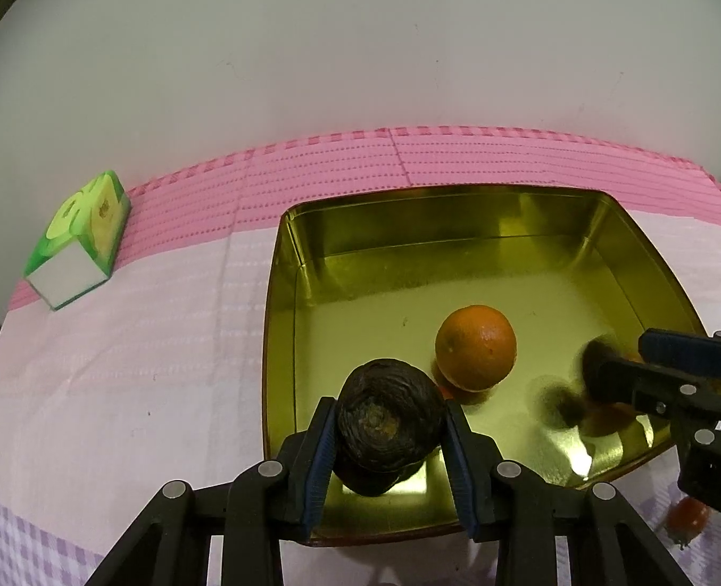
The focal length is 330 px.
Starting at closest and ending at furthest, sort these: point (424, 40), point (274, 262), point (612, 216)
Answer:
point (274, 262) < point (612, 216) < point (424, 40)

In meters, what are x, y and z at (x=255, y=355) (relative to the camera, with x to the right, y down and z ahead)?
(-0.063, 0.036, 0.187)

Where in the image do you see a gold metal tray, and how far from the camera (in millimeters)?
(301, 258), 212 millimeters

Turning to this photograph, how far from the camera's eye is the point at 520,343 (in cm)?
17.4

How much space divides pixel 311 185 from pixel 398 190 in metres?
0.128

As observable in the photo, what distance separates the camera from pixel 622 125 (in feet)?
1.052

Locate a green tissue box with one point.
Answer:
(75, 238)

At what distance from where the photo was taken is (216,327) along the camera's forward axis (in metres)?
0.201

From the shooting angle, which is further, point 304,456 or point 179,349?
point 179,349

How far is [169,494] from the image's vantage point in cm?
6.1

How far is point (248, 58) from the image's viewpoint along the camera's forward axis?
27.4 cm

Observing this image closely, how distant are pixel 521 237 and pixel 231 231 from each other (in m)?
0.235

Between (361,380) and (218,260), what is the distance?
7.31 inches

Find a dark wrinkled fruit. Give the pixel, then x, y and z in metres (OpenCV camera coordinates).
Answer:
[388, 422], at (0.009, 0.041, 0.099)

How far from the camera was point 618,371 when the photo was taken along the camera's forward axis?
0.330ft

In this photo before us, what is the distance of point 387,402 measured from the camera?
10.1 cm

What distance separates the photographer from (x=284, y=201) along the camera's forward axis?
280 millimetres

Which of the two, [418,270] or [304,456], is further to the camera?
[418,270]

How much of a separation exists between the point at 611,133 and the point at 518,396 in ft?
1.463

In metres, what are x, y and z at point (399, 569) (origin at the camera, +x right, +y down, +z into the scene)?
(0.015, 0.124, 0.108)

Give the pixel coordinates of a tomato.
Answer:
[686, 514]
